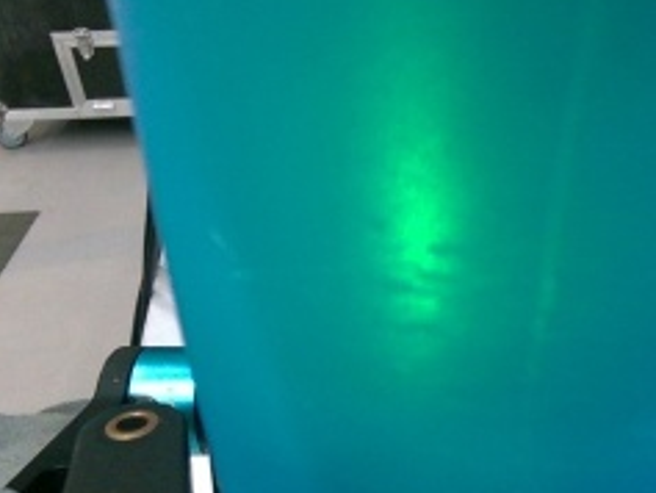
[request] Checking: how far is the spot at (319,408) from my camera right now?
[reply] 53 millimeters
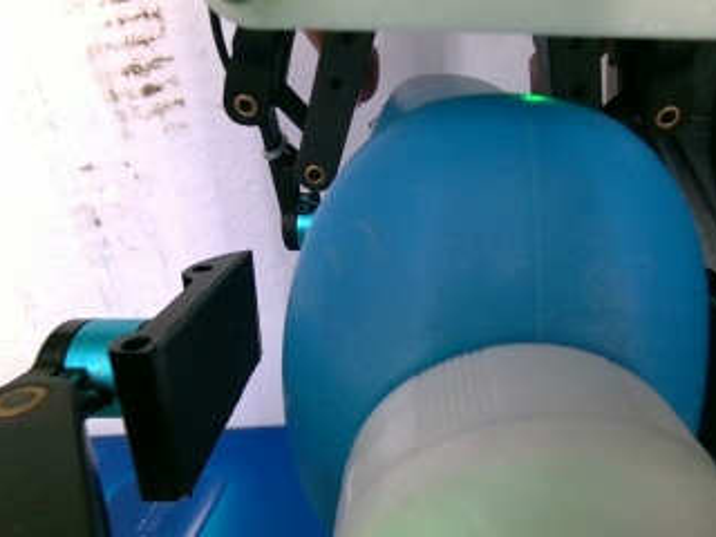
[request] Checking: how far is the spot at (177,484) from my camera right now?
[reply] 80 millimeters
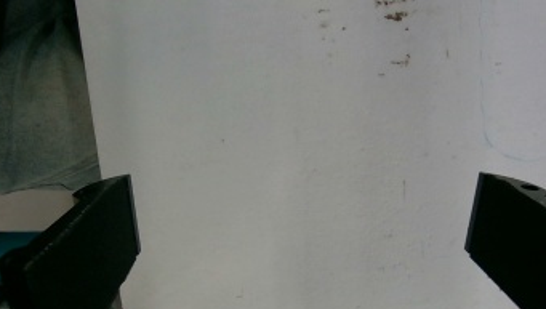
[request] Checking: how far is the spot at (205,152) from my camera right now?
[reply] 273 millimeters
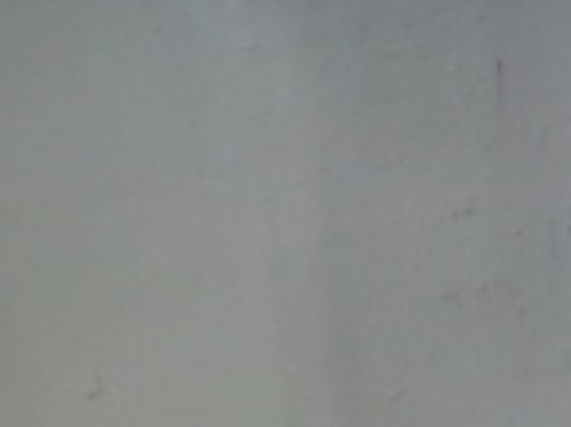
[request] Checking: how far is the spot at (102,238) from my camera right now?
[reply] 258 millimeters
